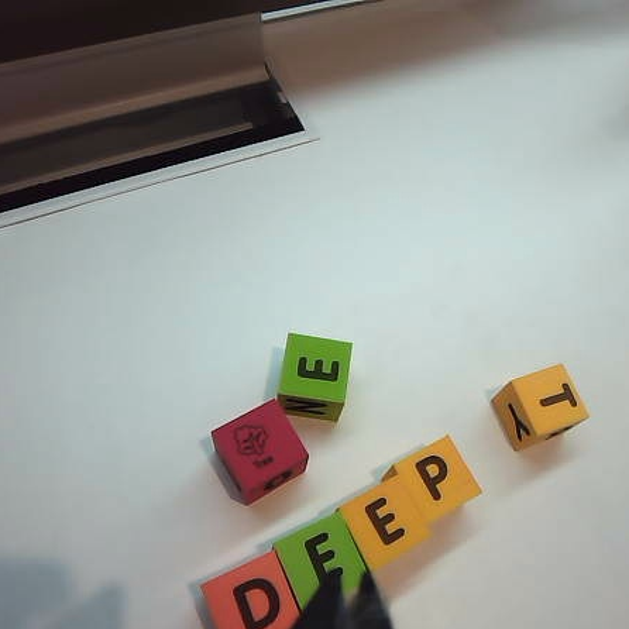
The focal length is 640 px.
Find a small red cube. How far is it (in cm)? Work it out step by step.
Position in the image: (260, 449)
Endpoints: (223, 471), (295, 431)
Size in the image = sqrt((295 - 223)**2 + (471 - 431)**2) = 82 px
Actual size ~ 5.8 cm
Depth = focal length * actual size / size in the image = 640 * 5.8 / 82 = 45.3 cm
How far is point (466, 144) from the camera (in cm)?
67.7
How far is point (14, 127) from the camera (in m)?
0.571
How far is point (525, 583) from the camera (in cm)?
50.6
